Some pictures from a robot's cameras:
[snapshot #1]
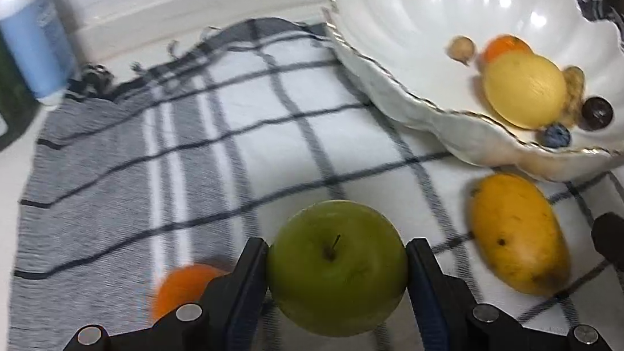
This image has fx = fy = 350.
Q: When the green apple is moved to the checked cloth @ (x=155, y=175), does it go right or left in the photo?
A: left
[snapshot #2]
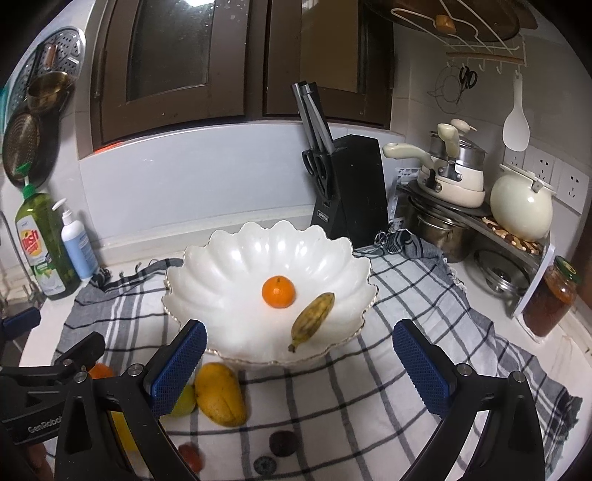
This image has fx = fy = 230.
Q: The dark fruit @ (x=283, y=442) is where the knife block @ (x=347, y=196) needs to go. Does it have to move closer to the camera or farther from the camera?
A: closer
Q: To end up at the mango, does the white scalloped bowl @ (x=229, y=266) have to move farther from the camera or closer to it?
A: closer
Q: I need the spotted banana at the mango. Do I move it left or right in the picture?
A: left
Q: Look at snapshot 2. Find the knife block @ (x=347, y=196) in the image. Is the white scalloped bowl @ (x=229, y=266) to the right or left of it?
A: left
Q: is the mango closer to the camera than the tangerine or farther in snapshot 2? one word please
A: closer
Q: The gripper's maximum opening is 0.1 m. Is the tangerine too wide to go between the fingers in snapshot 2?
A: No
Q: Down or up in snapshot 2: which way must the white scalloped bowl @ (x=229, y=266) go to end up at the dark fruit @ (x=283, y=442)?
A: down
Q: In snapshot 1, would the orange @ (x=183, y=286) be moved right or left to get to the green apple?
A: right
